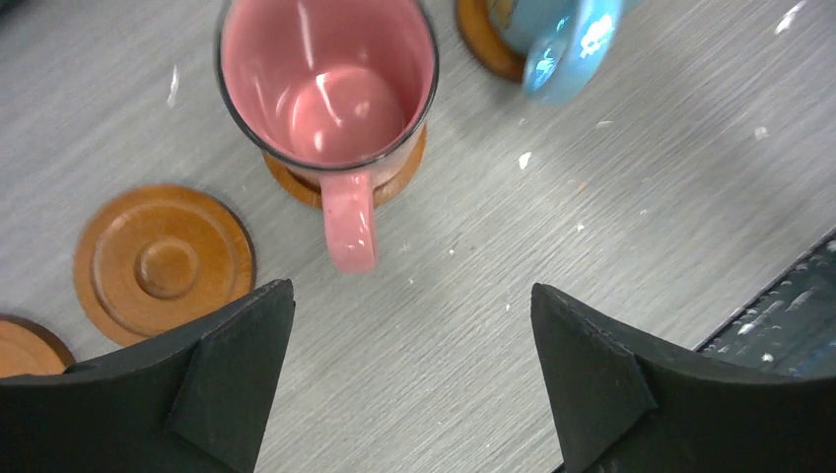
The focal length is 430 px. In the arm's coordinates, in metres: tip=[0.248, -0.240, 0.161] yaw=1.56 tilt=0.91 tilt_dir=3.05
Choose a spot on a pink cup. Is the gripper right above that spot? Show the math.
Pink cup: at (303, 61)
Going straight down, the gripper lands at: (393, 272)
Error right in the picture ≈ -0.046 m
Error up in the picture ≈ 0.101 m
Picture right, in the arm's axes = (cos(yaw), sin(yaw)) = (cos(1.56), sin(1.56)) = (0.011, 1.000)
Picture up, in the arm's axes = (-sin(yaw), cos(yaw)) = (-1.000, 0.011)
Move = error right * picture right + error up * picture up = -0.046 * (0.011, 1.000) + 0.101 * (-1.000, 0.011) = (-0.102, -0.045) m
New position = tip + move = (0.248, -0.240) + (-0.102, -0.045) = (0.146, -0.285) m
Length of the move = sqrt((-0.102)^2 + (-0.045)^2) = 0.111 m
Lined up (within 0.02 m)? 0.111 >= 0.02, so no
